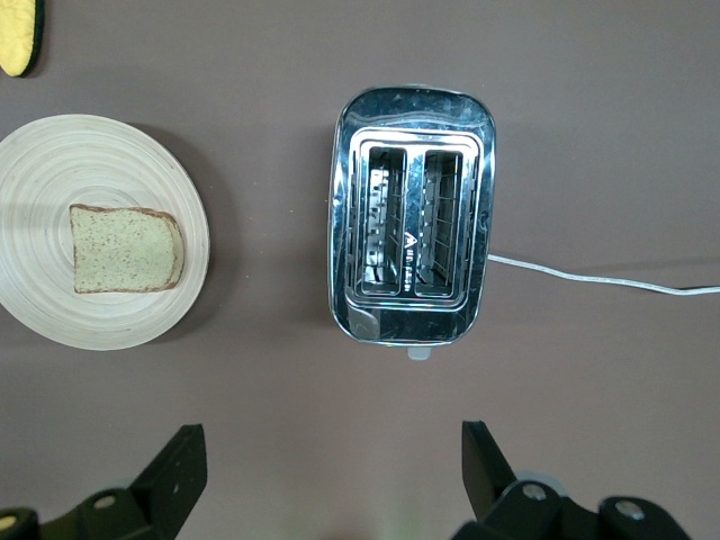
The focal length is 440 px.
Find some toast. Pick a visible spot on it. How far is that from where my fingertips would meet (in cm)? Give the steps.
Where the fingertips would meet: pixel (333, 430), depth: about 16.4 cm
Toast: pixel (123, 248), depth: about 56.2 cm
Ahead = object depth - fingertip depth = 56.2 - 16.4 = 39.8 cm
Right of the fingertips: about -30.0 cm
Down from the fingertips: about -9.1 cm
Straight-line distance = sqrt(ahead^2 + right^2 + down^2) = sqrt(39.8^2 + (-30.0)^2 + (-9.1)^2) = 50.7 cm
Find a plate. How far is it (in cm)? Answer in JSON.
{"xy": [45, 169], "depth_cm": 54.8}
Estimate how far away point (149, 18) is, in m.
0.54
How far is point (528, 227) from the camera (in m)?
0.59
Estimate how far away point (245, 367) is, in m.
0.63
